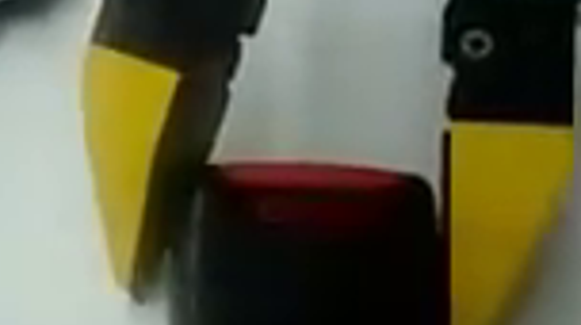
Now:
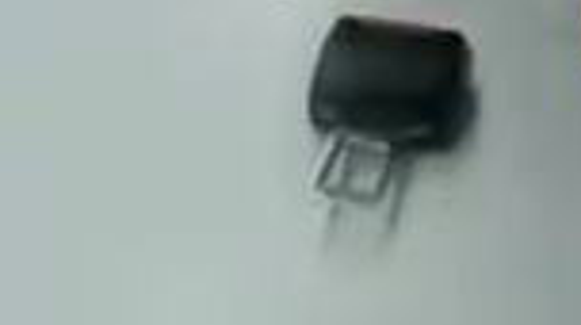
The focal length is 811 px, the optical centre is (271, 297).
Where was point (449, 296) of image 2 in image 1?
[3, 161]
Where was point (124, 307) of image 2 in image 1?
out of view
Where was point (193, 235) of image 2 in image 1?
out of view
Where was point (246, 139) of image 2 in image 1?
out of view
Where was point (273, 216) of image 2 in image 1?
out of view
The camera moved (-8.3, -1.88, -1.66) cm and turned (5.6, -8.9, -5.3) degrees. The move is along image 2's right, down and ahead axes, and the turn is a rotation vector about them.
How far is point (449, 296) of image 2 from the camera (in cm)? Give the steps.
Same point in image 1: (3, 161)
Lens distortion: too large to triangulate
Estimated depth ~ 22.1 cm
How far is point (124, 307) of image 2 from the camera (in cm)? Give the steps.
Same point in image 1: out of view, so can't triangulate
Estimated depth ~ 22.4 cm
